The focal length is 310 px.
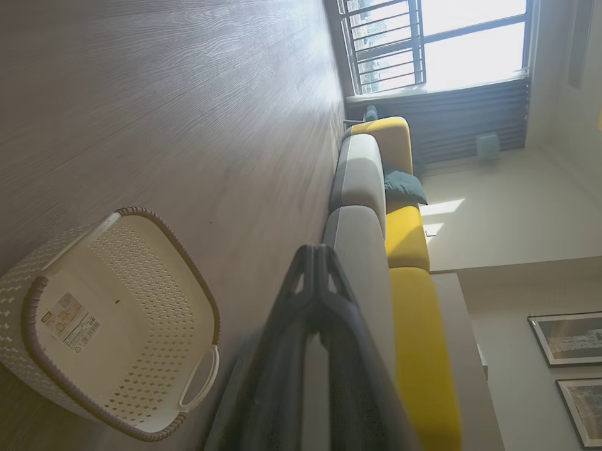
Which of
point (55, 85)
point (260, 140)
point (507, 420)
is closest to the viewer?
point (55, 85)

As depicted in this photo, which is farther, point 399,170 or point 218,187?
point 399,170

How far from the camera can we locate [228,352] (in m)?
0.845

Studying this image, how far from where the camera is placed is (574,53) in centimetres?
270.5

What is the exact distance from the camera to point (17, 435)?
39.7 cm

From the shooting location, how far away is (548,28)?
272.4 cm

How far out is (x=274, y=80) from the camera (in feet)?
4.563

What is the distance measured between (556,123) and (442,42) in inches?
61.61

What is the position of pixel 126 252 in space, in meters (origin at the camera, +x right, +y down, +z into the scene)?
(-0.277, 0.043, 0.507)

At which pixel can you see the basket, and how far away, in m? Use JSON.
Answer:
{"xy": [133, 250], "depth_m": 0.504}

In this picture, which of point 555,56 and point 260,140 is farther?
point 555,56

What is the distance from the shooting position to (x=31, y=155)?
0.447 meters

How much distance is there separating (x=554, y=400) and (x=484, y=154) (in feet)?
8.606

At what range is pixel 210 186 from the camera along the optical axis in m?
0.852

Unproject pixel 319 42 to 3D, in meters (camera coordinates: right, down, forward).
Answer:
(0.146, -1.486, 2.417)

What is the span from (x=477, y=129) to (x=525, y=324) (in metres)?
2.293

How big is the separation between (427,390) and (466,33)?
3.650m

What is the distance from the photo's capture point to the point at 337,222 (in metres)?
1.801
